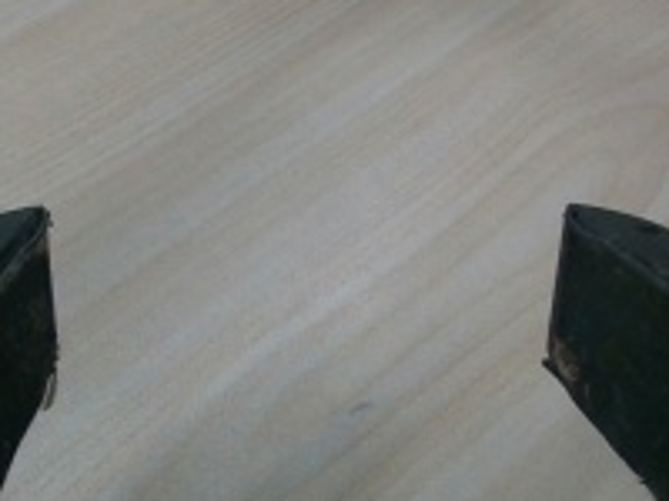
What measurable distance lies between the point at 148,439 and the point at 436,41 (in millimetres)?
125

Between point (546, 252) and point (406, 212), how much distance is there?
3.1 centimetres

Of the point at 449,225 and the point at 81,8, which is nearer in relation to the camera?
the point at 449,225

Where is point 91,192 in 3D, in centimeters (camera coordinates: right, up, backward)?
(-5.5, 1.3, -15.9)

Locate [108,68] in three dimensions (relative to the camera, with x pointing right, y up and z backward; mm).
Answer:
(-58, 47, -179)

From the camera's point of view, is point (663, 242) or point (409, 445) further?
point (409, 445)

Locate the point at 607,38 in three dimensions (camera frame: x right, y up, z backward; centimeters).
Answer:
(7.2, 5.7, -20.1)

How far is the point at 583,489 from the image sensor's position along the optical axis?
13.8 cm

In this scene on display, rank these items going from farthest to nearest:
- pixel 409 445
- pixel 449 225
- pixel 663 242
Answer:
1. pixel 449 225
2. pixel 409 445
3. pixel 663 242

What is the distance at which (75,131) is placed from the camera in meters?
0.167

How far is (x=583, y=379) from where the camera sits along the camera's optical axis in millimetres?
99

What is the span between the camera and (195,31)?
0.189 meters

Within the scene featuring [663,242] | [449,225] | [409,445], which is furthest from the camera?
[449,225]

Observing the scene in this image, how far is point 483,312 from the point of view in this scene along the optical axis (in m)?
0.154

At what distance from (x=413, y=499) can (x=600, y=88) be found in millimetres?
116

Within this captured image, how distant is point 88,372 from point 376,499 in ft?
0.191

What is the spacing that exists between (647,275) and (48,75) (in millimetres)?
148

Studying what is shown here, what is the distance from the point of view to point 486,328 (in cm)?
15.2

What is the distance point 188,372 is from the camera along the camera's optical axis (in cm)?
14.0

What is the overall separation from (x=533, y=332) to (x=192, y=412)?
0.228ft

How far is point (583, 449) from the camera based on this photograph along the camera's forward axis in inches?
5.56

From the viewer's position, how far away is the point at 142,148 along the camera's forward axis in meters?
0.167

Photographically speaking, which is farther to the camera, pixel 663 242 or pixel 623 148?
pixel 623 148
